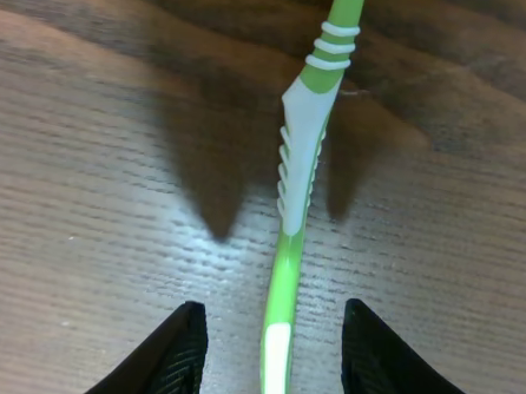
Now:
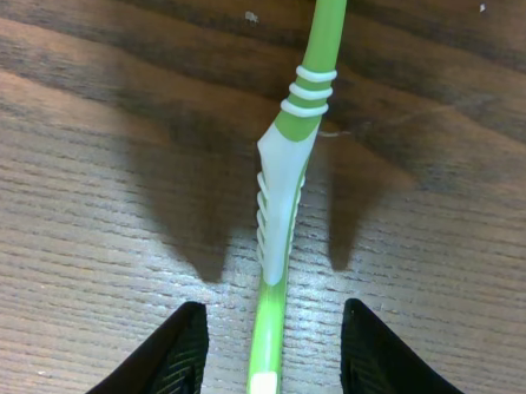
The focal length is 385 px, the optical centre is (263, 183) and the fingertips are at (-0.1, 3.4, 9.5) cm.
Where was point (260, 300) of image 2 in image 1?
[277, 256]
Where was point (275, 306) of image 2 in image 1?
[291, 263]
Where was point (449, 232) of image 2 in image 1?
[460, 194]
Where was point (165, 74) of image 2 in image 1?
[197, 31]
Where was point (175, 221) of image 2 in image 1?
[198, 176]
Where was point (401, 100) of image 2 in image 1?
[418, 61]
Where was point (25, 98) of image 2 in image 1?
[63, 52]
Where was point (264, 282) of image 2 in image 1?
[283, 234]
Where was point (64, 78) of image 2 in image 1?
[101, 32]
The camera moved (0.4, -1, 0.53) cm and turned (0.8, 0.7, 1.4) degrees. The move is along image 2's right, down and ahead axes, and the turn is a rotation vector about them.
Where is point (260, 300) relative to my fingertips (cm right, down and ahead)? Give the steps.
Match in image 1: (277, 256)
Lens distortion: small
Without the rotation = (277, 256) rotated by (-0.8, -0.7, -1.4) degrees = (274, 261)
Parallax in y = 261 - 300 = -39 px
Pixels from centre = 261 - 183 = 78 px
Depth = (focal length * move down - pixels from centre * move ahead) / parallax = (385 * (-1) - 78 * 0.53) / (-39) = (-385 - 41.34) / (-39) = -426.34 / (-39) = 10.9 cm
Right of the camera = (x - centre x) * depth / focal length = (260 - 263) * 10.9 / 385 = -0.1 cm
Down from the camera = (y - centre y) * depth / focal length = (300 - 183) * 10.9 / 385 = 3.3 cm
From the fingertips = (right, down, depth) - fingertips = (-0.1, 3.3, 10.9) - (-0.1, 3.4, 9.5) = (0.0, -0.1, 1.4) cm
If I closed now, would that point be between the fingertips? maybe
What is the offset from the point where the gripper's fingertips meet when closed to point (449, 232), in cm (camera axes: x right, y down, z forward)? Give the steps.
Match in image 1: (460, 194)
Lens distortion: small
Without the rotation = (460, 194) rotated by (-0.8, -0.7, -1.4) degrees = (454, 195)
Parallax in y = 195 - 232 = -37 px
Pixels from centre = 195 - 183 = 12 px
Depth = (focal length * move down - pixels from centre * move ahead) / parallax = (385 * (-1) - 12 * 0.53) / (-37) = (-385 - 6.36) / (-37) = -391.36 / (-37) = 10.6 cm
Right of the camera = (x - centre x) * depth / focal length = (449 - 263) * 10.6 / 385 = 5.1 cm
Down from the camera = (y - centre y) * depth / focal length = (232 - 183) * 10.6 / 385 = 1.3 cm
From the fingertips = (right, down, depth) - fingertips = (5.1, 1.3, 10.6) - (-0.1, 3.4, 9.5) = (5.2, -2.1, 1.1) cm
If I closed now, would that point be between the fingertips? no
